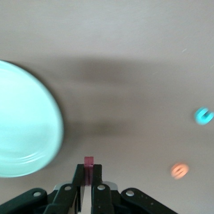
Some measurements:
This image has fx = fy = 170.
- Give me the fingertip distance to the green plate at (0,118). A rough figure will do.
- 192mm
